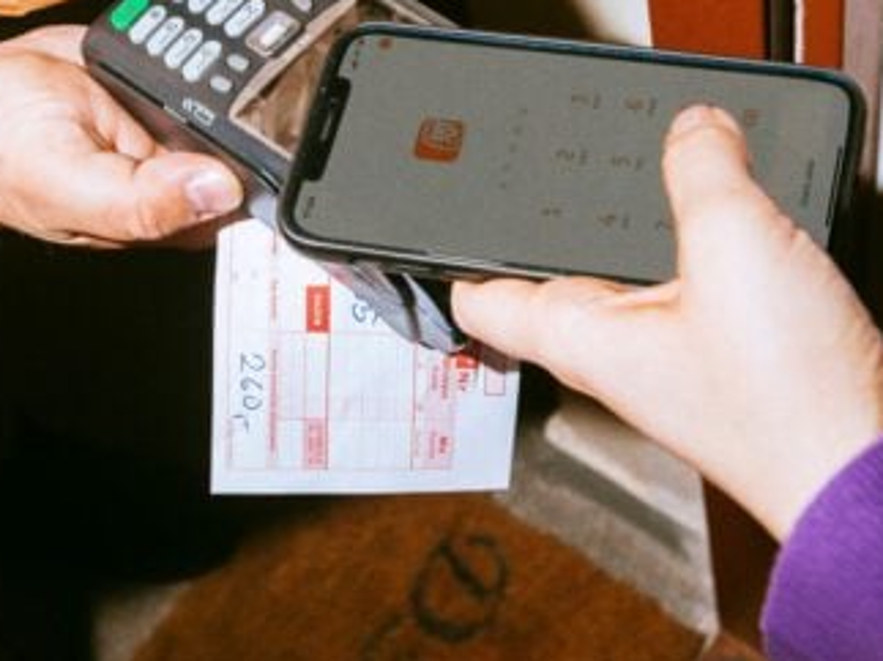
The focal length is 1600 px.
Checking: how far is the receipt from my camera right now, in m?
Answer:
Approx. 0.502 meters.
Please report the distance between the lens and the smartphone near 542,151. Report lengths in m.
Answer:
Approx. 0.427 meters.
distance the point at 561,244 and the smartphone near 542,151
Report lengths in m.
Answer:
Approx. 0.028 meters.
Tell me the distance from the viewpoint to the point at 561,244. Report lengths in m.
Answer:
Approx. 0.415 meters.
